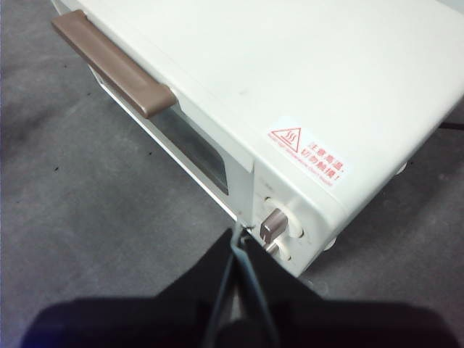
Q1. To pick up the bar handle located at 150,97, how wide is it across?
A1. That'd be about 1.0 in.

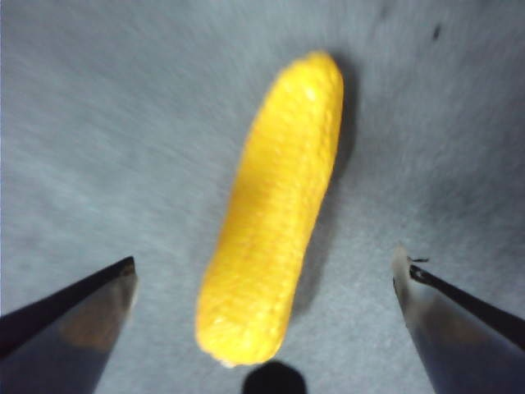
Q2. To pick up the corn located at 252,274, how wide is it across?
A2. That'd be about 1.5 in.

